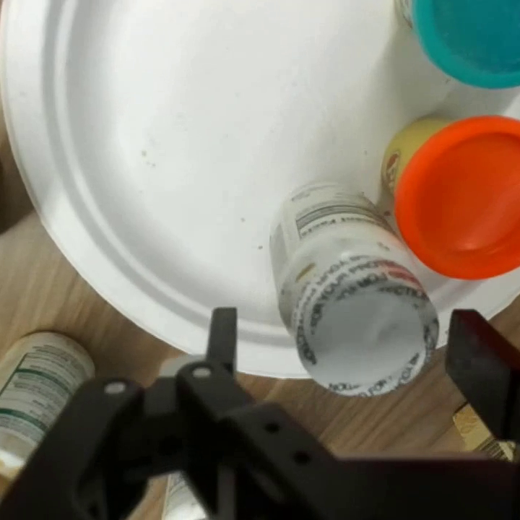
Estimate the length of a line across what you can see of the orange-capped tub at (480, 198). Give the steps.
Actual span ≈ 5.0 cm
Opposite edges: (473, 117), (479, 279)
Span in the image = √((479 − 473)² + (279 − 117)²) = 162 px
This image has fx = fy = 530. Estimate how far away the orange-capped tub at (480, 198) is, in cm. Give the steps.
Distance from the camera = focal length × actual span ÷ span in the image = 530 × 5.0 ÷ 162 = 16.4 cm
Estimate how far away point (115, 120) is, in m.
0.199
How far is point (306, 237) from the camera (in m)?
0.167
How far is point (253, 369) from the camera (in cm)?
22.8
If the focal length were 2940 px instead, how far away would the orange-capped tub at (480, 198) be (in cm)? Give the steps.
Distance from the camera = focal length × actual span ÷ span in the image = 2940 × 5.0 ÷ 162 = 90.7 cm
